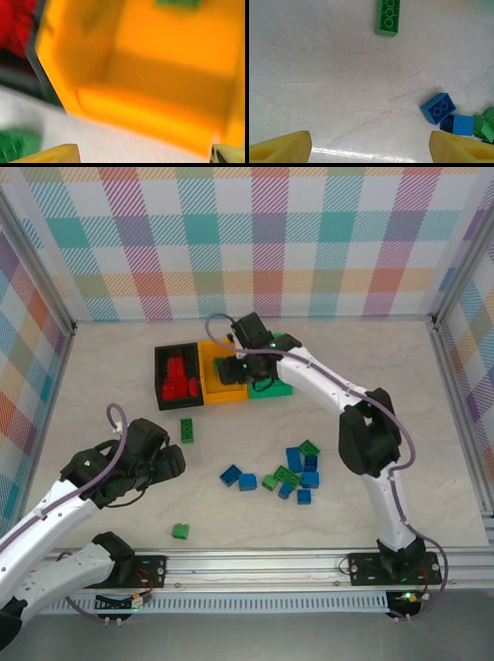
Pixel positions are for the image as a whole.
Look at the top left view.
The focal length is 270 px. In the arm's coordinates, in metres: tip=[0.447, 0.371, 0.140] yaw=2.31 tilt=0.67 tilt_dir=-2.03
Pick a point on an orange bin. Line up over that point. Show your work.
Orange bin: pixel (130, 97)
Spot straight below the gripper: (178, 132)
Error right in the image ≈ -0.035 m
Error up in the image ≈ 0.021 m
Image right, in the arm's axes = (cos(yaw), sin(yaw)) = (cos(2.31), sin(2.31)) = (-0.674, 0.739)
Image up, in the arm's axes = (-sin(yaw), cos(yaw)) = (-0.739, -0.674)
Move = error right × image right + error up × image up = -0.035 × (-0.674, 0.739) + 0.021 × (-0.739, -0.674) = (0.008, -0.040) m
New position = tip + move = (0.447, 0.371) + (0.008, -0.040) = (0.455, 0.331) m
Distance to move = √(0.008² + (-0.040)²) = 0.041 m
Lined up before the move (within 0.02 m)? 0.041 ≥ 0.02, so no
